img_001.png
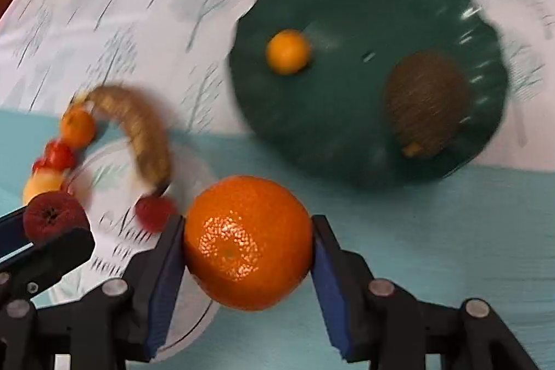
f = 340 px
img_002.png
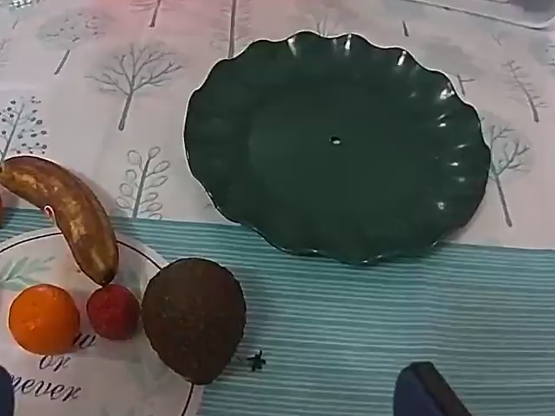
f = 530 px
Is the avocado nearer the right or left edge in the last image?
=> left
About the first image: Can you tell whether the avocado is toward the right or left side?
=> right
